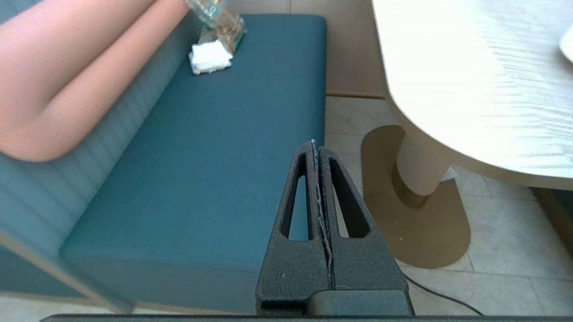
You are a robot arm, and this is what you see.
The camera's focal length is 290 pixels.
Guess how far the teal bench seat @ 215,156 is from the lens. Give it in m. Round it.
0.76 m.

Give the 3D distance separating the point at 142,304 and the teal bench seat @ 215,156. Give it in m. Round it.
0.50 m.

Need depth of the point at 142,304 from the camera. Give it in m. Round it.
0.85 m.

